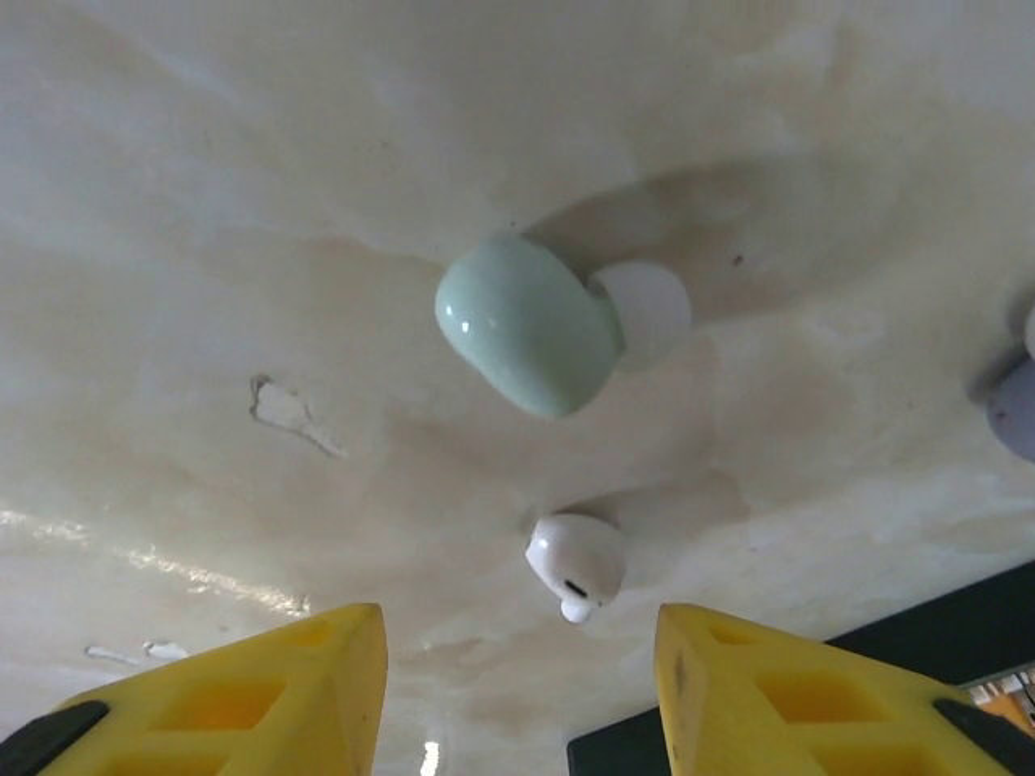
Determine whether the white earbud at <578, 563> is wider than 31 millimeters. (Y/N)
N
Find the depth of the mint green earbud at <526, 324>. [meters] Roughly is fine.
I'd estimate 0.06 meters.
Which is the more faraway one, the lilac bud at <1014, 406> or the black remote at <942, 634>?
It's the black remote.
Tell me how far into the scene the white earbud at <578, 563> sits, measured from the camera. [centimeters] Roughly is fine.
Approximately 10 centimeters.
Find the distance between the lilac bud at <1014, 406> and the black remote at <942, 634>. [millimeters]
approx 81 millimeters
